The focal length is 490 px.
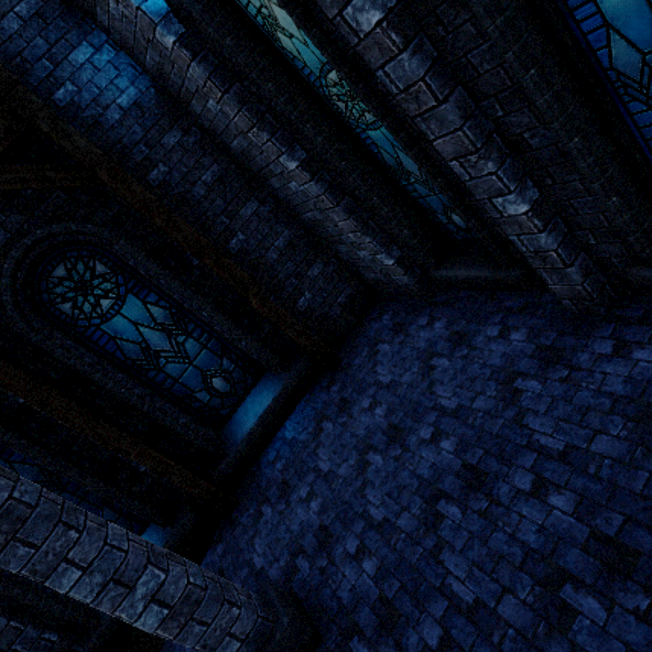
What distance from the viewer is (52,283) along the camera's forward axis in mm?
7350

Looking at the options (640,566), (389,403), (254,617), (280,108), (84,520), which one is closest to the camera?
(640,566)

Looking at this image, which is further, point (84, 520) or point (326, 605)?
point (326, 605)

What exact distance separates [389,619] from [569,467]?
6.97 ft

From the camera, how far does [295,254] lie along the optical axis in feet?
27.3

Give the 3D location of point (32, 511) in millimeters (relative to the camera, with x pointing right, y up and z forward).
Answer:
(-2236, -1424, 3833)

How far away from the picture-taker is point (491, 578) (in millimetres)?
3909

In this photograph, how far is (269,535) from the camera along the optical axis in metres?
6.69

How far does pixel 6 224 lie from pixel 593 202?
23.2 ft

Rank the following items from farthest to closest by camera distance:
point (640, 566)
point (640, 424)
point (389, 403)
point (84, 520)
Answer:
point (389, 403), point (84, 520), point (640, 424), point (640, 566)

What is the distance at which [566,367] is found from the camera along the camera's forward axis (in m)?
4.70

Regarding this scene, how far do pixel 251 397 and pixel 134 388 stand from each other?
6.34 ft

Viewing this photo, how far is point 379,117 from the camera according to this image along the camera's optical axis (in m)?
4.66

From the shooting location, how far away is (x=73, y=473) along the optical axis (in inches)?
278

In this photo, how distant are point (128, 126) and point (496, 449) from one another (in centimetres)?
657

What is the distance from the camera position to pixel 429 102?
3820mm

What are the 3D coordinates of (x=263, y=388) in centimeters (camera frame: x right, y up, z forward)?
(-105, -108, 844)

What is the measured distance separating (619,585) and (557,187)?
308cm

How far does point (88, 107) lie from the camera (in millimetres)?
6975

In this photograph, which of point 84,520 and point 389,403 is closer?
point 84,520

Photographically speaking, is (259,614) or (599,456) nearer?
(599,456)

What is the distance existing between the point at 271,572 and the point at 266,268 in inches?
179

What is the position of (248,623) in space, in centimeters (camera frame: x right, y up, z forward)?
(-72, -280, 458)
